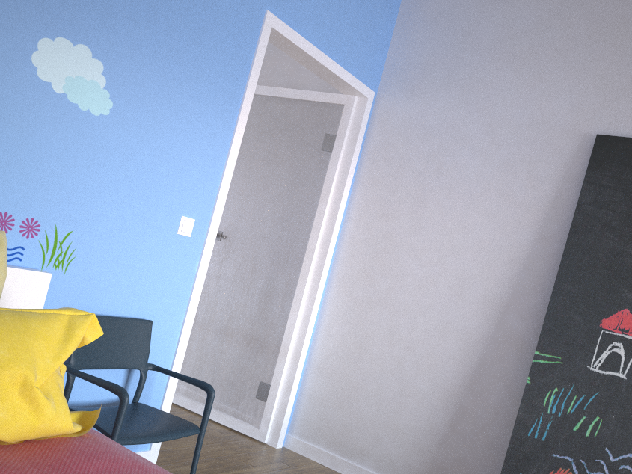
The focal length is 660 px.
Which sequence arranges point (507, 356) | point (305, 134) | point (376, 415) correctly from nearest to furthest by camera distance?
1. point (507, 356)
2. point (376, 415)
3. point (305, 134)

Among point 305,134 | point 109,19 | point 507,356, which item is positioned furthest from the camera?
point 305,134

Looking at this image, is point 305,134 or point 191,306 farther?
point 305,134

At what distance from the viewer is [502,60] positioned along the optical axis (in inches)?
138

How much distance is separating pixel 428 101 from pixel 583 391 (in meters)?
1.76

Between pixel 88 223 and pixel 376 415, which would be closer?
pixel 88 223

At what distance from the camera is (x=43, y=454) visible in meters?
1.58

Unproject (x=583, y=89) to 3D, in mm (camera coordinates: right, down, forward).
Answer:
(1314, -726, 3252)

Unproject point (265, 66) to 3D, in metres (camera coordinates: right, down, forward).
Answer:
(-0.34, -1.13, 4.44)

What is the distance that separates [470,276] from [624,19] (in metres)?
1.44

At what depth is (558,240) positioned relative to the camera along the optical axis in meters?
3.18

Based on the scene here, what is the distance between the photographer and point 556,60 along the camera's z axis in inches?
132

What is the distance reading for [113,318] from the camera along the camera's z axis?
102 inches

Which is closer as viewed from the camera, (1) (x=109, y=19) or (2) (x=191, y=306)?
(1) (x=109, y=19)

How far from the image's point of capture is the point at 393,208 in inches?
146

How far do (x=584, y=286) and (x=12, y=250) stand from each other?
2365 mm

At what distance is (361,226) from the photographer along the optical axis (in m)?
3.81

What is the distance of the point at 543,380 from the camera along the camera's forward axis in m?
2.96

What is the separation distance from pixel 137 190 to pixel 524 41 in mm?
2143

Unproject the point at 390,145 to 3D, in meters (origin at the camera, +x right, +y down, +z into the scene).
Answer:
(0.43, -0.52, 3.80)

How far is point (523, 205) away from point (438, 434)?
4.06ft

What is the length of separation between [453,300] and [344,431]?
0.95 meters

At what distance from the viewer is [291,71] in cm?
431
